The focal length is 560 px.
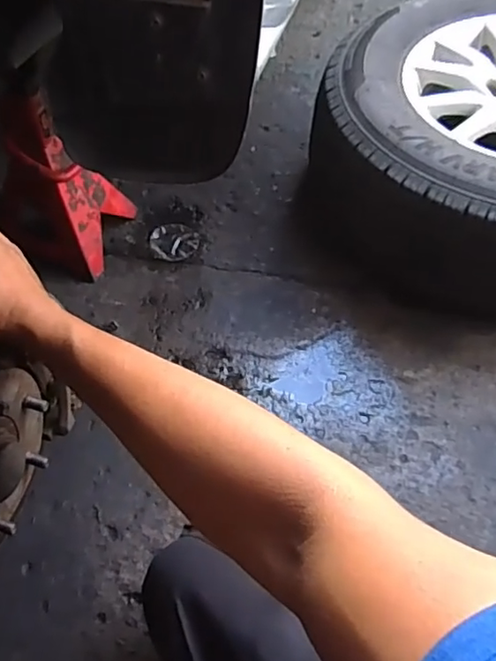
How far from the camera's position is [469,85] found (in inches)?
45.03

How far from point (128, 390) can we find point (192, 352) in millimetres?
681

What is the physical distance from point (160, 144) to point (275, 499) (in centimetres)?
57.9

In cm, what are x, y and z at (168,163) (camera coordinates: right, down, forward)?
(-11.2, -22.5, 77.3)

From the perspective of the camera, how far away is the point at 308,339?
1.060 meters

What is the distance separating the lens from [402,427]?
96.4 cm

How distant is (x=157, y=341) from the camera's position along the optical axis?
41.28 inches

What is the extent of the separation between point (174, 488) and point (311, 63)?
149.1 cm

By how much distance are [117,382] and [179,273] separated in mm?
804

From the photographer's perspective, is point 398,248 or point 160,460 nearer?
point 160,460

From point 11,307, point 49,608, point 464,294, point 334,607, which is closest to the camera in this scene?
point 334,607

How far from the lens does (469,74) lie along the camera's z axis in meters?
1.163

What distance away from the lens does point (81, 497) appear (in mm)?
852

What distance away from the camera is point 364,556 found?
0.822 ft

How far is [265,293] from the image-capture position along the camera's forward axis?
1129 millimetres

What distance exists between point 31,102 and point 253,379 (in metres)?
0.608

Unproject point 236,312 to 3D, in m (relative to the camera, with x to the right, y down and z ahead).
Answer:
(-0.026, -0.033, 1.097)

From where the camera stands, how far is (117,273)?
3.754ft

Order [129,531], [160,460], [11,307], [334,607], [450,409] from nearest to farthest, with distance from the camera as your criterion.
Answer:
[334,607] < [160,460] < [11,307] < [129,531] < [450,409]

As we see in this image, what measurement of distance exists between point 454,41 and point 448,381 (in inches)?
26.20

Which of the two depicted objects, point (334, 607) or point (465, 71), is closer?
point (334, 607)

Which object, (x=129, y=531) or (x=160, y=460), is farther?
(x=129, y=531)

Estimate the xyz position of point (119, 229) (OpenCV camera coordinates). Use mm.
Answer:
(-283, -218, 1217)
